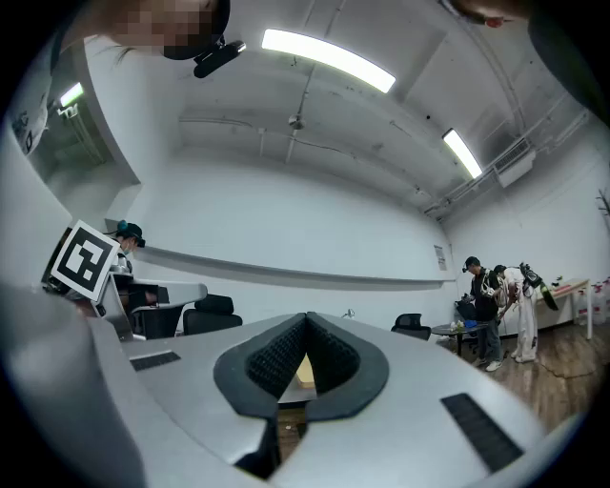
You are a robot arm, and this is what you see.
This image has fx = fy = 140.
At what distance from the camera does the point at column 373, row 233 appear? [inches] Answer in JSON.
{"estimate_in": 80.2}
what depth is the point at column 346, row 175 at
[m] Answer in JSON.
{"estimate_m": 2.319}
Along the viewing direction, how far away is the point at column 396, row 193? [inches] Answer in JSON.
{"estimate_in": 99.6}
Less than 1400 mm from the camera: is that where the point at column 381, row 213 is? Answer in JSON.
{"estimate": false}
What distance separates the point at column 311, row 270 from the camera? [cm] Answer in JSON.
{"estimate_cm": 153.2}
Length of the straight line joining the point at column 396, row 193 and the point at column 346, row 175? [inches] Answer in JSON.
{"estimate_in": 44.7}
